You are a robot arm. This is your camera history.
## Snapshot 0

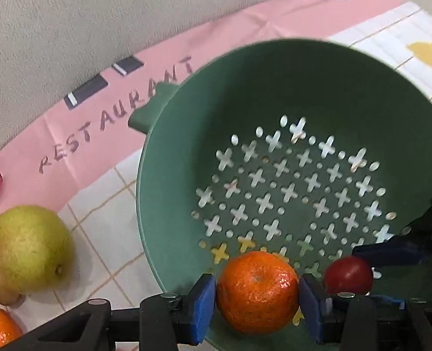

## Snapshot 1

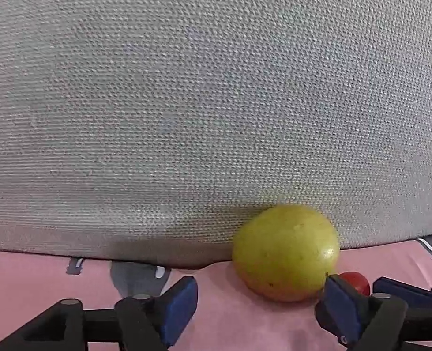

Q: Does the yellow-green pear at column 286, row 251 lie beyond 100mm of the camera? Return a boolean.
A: true
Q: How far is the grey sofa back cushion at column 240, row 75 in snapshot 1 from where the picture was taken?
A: About 176mm from the camera.
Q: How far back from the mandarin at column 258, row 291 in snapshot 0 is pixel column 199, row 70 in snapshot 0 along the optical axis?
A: 46mm farther.
